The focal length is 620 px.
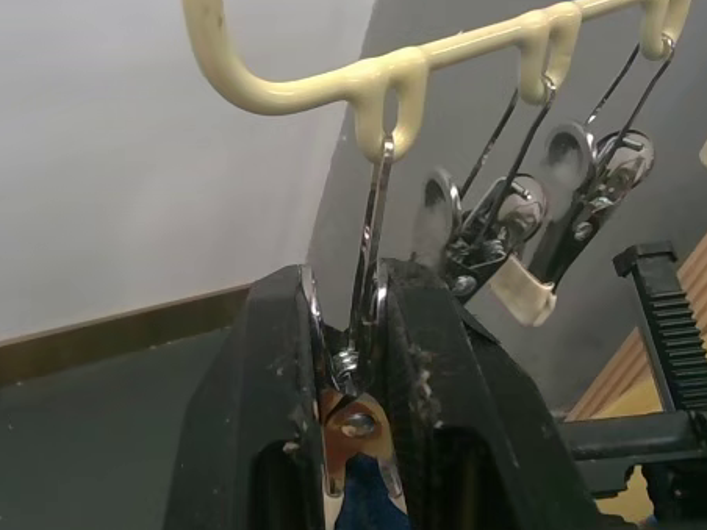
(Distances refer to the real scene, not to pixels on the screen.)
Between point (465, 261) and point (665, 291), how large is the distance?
85 millimetres

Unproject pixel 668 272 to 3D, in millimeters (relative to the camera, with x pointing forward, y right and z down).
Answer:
(197, 96, 2)

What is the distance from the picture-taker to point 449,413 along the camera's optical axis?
6.7 cm

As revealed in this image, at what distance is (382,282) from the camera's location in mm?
94

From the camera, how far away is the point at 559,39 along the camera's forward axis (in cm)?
12.8

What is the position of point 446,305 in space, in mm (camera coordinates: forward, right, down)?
(84, 12, 5)

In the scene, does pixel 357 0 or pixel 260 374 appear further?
pixel 357 0

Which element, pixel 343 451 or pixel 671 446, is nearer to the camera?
pixel 343 451

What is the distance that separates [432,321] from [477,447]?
1.9cm

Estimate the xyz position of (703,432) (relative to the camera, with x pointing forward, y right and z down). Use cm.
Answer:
(17.4, 9.4, 4.5)

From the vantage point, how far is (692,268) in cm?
55.7

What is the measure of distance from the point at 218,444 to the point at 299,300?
2.9cm

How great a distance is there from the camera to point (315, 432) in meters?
0.068

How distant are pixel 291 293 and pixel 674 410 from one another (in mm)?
145

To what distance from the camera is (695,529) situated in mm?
53

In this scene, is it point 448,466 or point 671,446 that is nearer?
point 448,466

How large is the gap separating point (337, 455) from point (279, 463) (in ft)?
0.123

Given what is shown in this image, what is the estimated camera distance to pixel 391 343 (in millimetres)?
84

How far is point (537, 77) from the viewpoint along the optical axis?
13.4 centimetres

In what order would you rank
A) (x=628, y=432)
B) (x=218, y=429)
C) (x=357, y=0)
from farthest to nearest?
(x=357, y=0)
(x=628, y=432)
(x=218, y=429)

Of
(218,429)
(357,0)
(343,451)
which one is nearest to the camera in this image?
(218,429)

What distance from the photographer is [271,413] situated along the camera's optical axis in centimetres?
6.7
